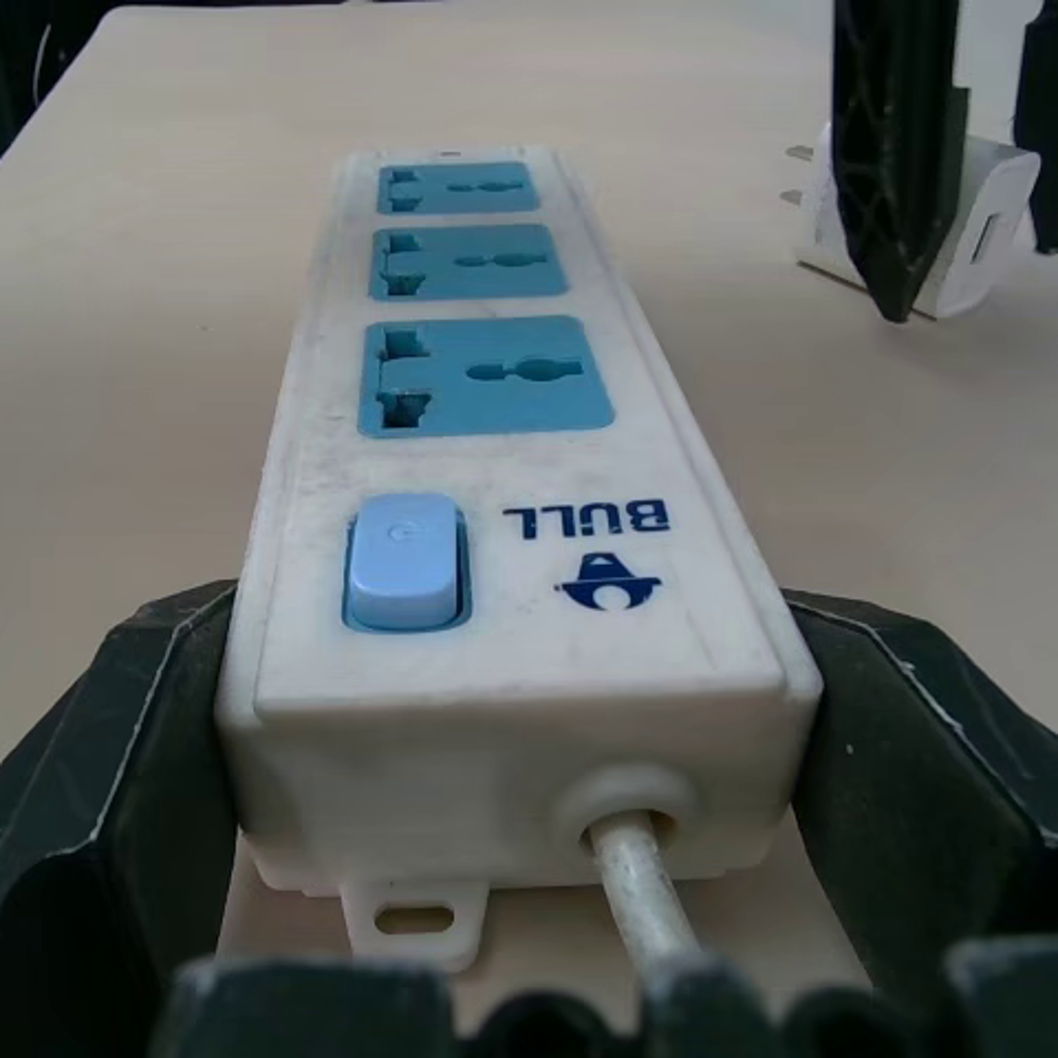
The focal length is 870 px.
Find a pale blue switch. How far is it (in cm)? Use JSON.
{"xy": [402, 560], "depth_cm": 8.3}
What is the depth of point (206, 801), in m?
0.075
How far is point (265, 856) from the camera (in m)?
0.086
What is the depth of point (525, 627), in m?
0.080
